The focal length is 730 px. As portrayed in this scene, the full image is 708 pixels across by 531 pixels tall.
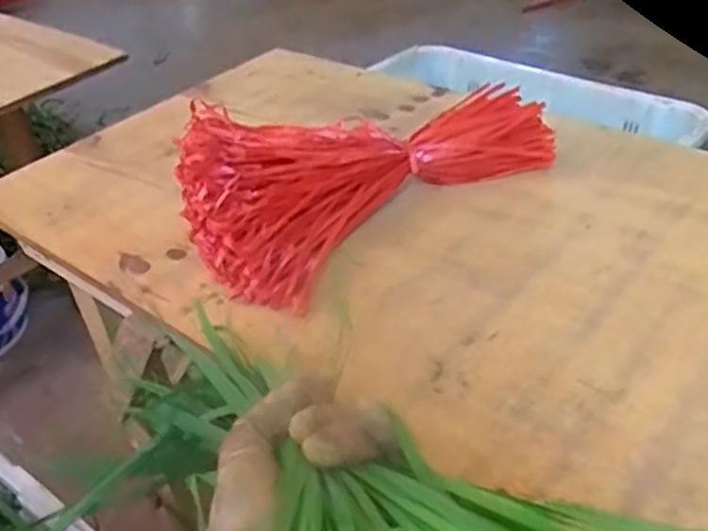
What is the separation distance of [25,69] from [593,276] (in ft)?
2.762

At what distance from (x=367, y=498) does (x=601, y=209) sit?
409mm

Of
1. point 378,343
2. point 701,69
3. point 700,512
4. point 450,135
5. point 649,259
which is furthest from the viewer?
point 701,69

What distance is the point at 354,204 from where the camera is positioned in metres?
0.601

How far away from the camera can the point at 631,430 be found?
431 mm

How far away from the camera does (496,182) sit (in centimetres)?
66.1

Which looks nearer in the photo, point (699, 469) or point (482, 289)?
point (699, 469)

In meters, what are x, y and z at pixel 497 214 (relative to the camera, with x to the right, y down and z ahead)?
(0.124, -0.043, 0.628)

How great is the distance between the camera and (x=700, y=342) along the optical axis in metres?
0.480

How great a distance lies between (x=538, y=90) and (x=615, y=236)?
0.937 metres

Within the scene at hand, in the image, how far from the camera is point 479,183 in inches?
25.98

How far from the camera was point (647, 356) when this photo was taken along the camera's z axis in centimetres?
47.6

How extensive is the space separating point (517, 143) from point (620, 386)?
27.8 centimetres

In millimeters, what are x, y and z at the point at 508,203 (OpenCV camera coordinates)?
(135, -54, 639)

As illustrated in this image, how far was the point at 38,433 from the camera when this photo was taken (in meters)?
1.435

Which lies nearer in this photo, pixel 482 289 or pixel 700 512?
pixel 700 512

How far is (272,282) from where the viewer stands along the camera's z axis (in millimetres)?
543

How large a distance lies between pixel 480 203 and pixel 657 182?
6.12 inches

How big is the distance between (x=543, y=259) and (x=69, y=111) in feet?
7.826

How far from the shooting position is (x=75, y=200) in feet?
2.290

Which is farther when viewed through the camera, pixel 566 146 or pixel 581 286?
pixel 566 146

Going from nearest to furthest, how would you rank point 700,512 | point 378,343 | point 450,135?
point 700,512
point 378,343
point 450,135

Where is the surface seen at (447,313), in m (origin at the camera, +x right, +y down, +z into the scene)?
(0.067, 0.034, 0.524)
